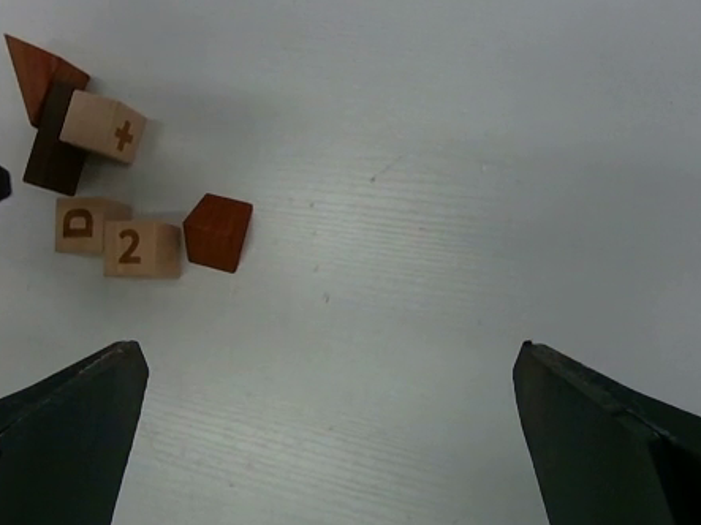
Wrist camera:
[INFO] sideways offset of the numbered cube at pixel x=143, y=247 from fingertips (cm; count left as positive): +10
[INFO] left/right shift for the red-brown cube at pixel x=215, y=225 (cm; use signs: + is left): +6
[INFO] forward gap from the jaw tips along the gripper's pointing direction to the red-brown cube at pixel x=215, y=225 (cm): 15
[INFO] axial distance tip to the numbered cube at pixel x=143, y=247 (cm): 14
